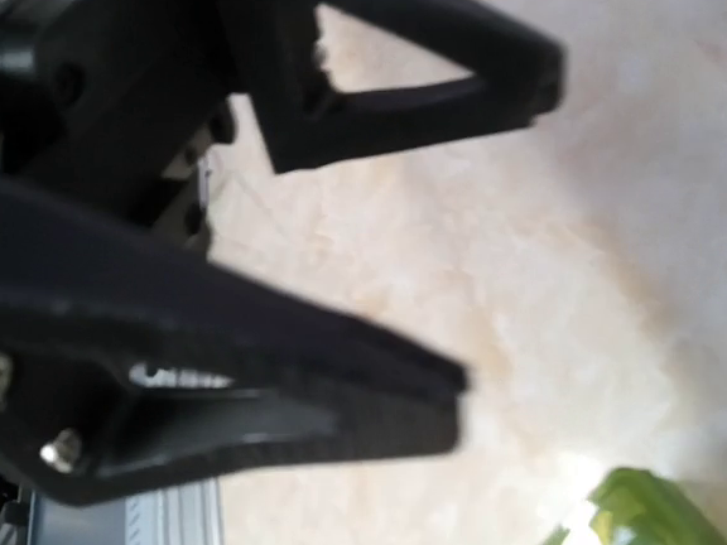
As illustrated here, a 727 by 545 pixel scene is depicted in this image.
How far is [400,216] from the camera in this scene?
0.273m

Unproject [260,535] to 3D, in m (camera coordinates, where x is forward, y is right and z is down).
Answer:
(0.279, -0.047, 0.120)

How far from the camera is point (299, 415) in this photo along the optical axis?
84 mm

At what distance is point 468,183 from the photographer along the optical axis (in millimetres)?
243

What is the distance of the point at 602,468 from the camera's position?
15.8 centimetres

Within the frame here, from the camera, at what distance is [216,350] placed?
0.068 meters

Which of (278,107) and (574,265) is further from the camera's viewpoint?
(574,265)

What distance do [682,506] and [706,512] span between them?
1.8 cm

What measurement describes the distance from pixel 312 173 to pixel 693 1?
0.223 metres

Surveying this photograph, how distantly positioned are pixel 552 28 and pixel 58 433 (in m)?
0.219

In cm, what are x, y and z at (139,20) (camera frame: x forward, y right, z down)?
(11.3, -4.2, -4.7)

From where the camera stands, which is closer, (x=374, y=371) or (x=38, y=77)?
(x=374, y=371)

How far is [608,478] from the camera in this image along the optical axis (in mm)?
129

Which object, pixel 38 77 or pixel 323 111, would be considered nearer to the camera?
pixel 38 77

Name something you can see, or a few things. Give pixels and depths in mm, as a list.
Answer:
- strip (640, 536): 118 mm

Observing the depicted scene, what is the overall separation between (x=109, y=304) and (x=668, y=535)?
4.36 inches

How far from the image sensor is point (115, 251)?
0.069 m

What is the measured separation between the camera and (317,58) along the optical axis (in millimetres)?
149
